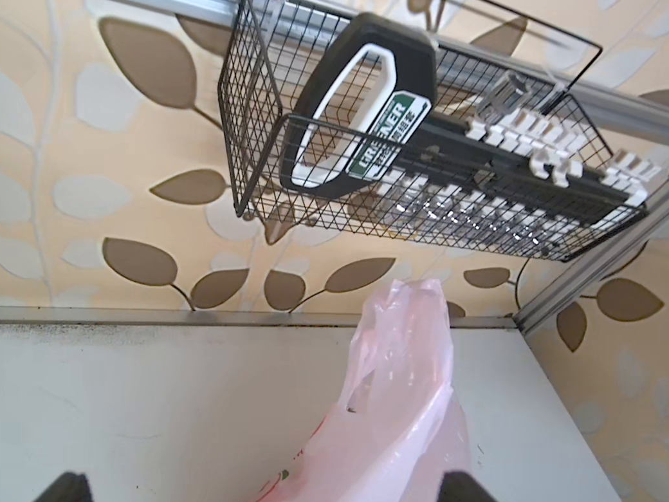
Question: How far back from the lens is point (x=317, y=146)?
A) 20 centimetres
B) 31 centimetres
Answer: B

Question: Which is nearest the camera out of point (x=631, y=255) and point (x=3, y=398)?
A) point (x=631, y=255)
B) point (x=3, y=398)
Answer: B

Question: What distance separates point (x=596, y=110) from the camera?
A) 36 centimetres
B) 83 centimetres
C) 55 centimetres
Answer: C

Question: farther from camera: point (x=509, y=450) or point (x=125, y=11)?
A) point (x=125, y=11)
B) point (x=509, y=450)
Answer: B

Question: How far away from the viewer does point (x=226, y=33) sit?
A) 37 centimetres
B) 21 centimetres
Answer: A

